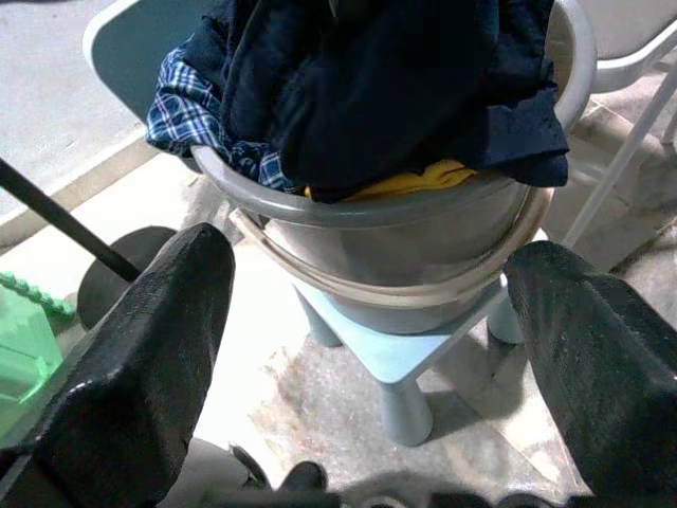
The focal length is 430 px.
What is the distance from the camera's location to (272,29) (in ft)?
0.711

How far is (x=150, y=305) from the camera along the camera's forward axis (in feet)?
0.224

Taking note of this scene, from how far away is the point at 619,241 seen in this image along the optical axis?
821 millimetres

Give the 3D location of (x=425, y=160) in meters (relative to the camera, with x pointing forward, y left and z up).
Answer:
(0.240, -0.049, 0.051)

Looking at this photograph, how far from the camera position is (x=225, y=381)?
852mm

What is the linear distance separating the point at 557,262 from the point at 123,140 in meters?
1.349

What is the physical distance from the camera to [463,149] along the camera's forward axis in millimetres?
225

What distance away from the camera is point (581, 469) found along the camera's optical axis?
7.6 cm

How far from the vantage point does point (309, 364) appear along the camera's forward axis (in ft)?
2.713

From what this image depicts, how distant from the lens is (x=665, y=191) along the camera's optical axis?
0.851 meters

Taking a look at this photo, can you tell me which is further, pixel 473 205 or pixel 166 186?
pixel 166 186

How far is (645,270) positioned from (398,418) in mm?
541

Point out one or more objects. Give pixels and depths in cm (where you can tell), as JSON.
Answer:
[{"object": "bucket", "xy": [423, 265]}, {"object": "small stool", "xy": [407, 359], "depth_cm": 53.0}]

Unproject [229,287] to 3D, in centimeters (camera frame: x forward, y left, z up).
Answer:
(9.9, 2.5, -0.9)

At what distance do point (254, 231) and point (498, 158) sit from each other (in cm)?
20.9

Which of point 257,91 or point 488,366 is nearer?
point 257,91

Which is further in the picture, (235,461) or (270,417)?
(270,417)

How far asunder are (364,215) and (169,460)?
196 millimetres
